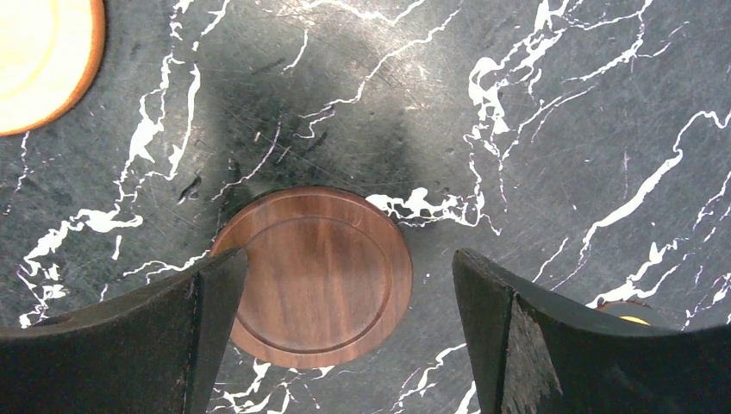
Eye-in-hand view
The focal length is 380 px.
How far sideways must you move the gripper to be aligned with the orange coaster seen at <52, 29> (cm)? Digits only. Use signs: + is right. -9.3
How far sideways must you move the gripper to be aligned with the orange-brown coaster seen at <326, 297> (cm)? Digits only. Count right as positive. -1.0
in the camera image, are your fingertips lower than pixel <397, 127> yep
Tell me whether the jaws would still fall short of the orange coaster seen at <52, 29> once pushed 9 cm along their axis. nope
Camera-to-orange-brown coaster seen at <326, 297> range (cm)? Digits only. 16.5
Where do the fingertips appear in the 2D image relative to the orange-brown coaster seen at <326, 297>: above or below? above
